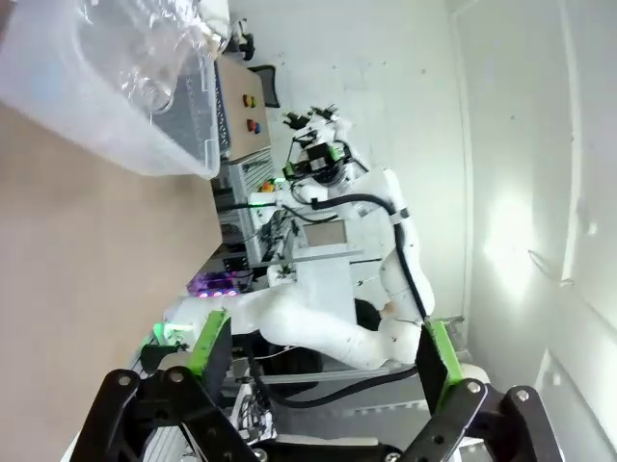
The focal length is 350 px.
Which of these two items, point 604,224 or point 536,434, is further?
point 604,224

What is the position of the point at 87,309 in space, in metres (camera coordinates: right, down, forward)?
(-0.337, 0.112, 0.450)

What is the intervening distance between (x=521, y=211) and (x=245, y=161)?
8.252ft

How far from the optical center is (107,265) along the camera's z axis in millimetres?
517

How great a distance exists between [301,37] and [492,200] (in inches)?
106.83

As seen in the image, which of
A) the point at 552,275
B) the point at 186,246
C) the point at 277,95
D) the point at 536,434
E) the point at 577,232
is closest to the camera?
the point at 536,434

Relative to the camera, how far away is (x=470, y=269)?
4153mm

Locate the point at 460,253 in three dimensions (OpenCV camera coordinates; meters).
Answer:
(1.916, 0.222, 4.129)

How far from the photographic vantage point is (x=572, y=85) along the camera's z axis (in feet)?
5.94

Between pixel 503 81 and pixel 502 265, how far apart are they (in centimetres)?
188.7

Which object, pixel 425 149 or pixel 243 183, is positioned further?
pixel 425 149

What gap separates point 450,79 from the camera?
343.3cm

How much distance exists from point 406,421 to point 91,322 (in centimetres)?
353.6

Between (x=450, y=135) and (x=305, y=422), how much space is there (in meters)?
3.56

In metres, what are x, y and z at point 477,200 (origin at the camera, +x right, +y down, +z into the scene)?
(1.991, -0.417, 3.774)

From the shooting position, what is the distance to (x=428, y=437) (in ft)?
0.27

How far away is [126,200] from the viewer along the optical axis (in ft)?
1.95

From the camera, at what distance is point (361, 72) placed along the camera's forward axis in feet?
11.35

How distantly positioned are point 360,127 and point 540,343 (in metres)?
2.89

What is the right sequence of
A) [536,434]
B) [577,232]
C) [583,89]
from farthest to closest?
[577,232] → [583,89] → [536,434]

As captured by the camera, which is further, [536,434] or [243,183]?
[243,183]

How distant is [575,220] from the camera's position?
82.65 inches

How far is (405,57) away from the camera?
3.38 meters
